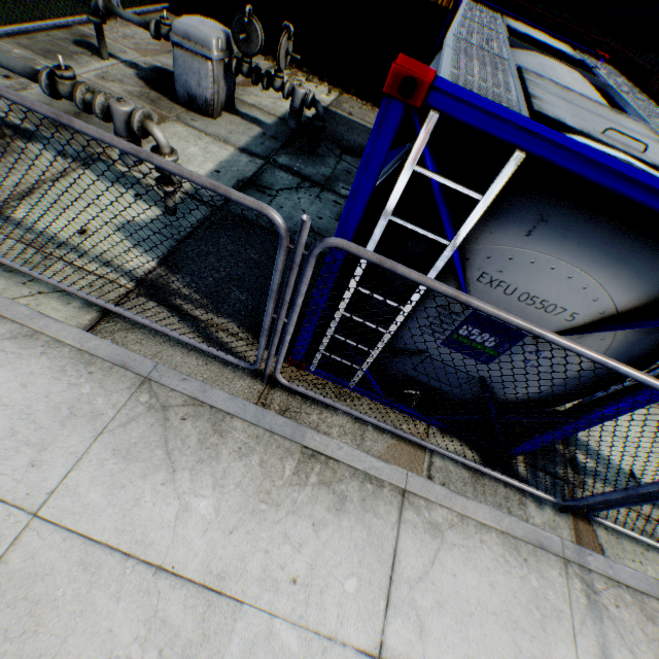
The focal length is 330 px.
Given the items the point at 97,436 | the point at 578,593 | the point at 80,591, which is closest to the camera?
the point at 80,591

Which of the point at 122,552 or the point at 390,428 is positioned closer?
the point at 122,552

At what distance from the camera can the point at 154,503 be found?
111 inches

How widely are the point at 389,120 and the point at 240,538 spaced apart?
10.9 ft

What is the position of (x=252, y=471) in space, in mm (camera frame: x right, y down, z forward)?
(-740, 1365, 3178)

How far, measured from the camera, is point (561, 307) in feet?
7.81

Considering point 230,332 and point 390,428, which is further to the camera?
point 230,332

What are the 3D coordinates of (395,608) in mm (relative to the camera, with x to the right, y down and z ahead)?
(577, 2419, 2861)

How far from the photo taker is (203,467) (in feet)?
10.1

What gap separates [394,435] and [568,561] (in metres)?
2.21

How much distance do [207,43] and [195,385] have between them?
244 inches

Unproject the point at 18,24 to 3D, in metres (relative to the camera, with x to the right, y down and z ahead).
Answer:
(-6.11, -5.99, 6.46)

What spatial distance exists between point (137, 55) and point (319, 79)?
478 centimetres

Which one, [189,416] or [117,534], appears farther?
[189,416]

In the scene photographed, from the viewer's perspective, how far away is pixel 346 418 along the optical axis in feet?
12.4

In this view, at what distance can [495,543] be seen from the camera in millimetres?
3416

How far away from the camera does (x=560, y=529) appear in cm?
370

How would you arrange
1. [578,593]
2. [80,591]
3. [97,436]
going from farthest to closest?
[578,593] > [97,436] > [80,591]

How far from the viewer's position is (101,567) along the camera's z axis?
2.50m

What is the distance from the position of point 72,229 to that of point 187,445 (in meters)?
3.29

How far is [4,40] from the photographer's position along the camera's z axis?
6.40m

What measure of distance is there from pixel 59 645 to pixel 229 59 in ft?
27.5

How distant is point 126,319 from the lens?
373cm
